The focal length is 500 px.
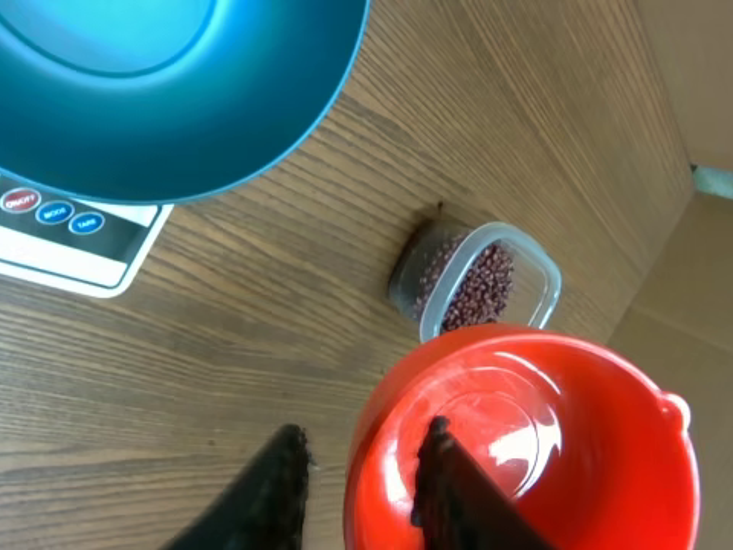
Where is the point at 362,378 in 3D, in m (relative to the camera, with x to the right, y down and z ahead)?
(-0.003, 0.093, 0.448)

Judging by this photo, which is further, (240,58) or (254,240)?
(254,240)

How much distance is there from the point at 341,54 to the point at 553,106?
1.096 feet

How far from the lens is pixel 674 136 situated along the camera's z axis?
2.152 feet

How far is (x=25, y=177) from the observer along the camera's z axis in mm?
150

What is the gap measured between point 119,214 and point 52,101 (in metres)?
0.07

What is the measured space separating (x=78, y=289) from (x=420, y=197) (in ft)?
0.83

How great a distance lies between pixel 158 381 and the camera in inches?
12.65

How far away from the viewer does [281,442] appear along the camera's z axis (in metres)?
0.08

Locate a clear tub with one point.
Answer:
(414, 278)

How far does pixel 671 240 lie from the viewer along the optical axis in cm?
77.3

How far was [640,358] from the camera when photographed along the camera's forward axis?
745 mm

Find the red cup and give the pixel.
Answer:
(523, 449)

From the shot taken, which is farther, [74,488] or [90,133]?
[74,488]

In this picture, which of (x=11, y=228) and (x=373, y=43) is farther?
(x=373, y=43)

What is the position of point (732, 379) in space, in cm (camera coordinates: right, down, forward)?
(50.0, 14.3, 66.6)

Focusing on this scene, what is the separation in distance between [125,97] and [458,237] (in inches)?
9.64

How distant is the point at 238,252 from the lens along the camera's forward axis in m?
0.32

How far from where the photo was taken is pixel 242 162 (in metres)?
0.20
